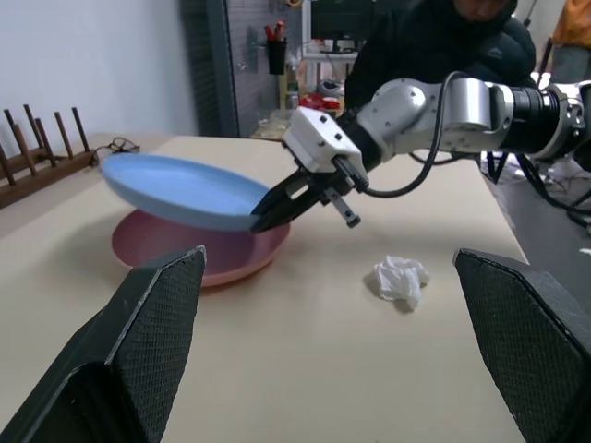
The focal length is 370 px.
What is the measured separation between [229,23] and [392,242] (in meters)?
0.999

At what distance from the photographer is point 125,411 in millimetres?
61

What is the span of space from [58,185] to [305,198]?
476 millimetres

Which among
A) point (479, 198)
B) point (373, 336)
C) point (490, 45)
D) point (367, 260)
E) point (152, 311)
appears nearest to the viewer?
point (152, 311)

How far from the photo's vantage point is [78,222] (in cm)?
46.8

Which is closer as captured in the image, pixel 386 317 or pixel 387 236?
pixel 386 317

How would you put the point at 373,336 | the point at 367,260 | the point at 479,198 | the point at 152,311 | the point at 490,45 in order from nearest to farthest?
1. the point at 152,311
2. the point at 373,336
3. the point at 367,260
4. the point at 479,198
5. the point at 490,45

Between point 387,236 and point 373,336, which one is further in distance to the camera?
point 387,236

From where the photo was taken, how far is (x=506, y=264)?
0.081 meters

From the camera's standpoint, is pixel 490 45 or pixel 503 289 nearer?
pixel 503 289

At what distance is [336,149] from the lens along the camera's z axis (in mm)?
294

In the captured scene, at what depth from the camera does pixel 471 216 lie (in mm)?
468

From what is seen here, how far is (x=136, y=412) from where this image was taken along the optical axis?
0.063m

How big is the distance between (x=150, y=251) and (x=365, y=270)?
22.8 cm

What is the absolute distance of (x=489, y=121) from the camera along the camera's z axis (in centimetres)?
31.5

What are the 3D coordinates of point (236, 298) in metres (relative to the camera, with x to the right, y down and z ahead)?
(-0.058, 0.068, 0.332)

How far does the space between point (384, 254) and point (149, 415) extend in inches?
13.63

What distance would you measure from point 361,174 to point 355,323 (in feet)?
0.415

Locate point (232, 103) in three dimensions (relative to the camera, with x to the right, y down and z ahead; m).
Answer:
(-0.229, -0.410, 1.221)

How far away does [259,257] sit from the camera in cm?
37.6

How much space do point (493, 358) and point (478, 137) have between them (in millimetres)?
290

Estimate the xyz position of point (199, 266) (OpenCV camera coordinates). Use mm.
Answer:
(-28, 12, 101)

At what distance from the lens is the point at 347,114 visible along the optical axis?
0.349 meters
